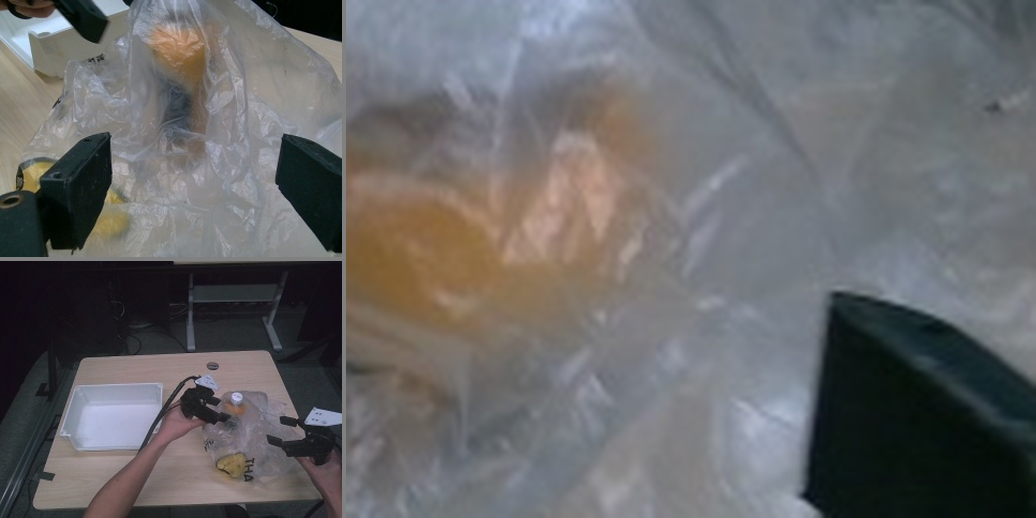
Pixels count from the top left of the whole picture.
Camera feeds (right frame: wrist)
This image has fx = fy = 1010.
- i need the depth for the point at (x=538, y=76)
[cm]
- Depth: 10.3 centimeters.
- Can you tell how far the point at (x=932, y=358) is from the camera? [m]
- About 0.094 meters.
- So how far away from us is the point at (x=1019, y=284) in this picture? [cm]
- Roughly 26.9 centimeters.
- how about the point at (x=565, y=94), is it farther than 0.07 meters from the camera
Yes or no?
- yes
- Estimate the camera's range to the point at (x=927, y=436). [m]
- About 0.091 meters from the camera.
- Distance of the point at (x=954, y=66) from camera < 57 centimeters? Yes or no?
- yes
